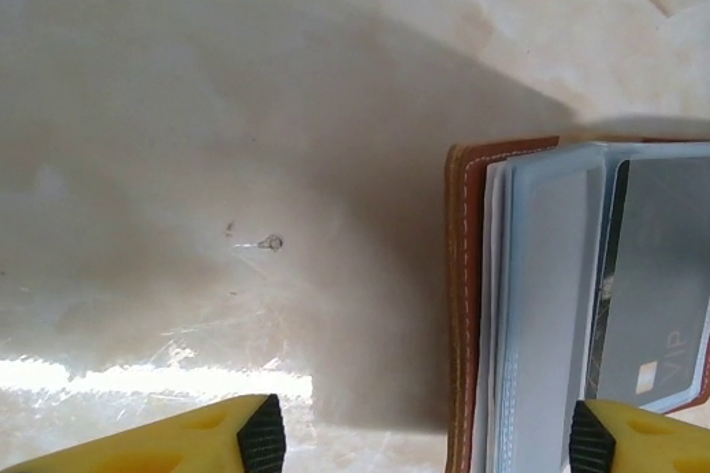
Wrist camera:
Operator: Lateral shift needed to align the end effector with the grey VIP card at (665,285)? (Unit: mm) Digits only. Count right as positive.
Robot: 76
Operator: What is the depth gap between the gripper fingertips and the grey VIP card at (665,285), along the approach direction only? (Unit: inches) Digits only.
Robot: 3.0
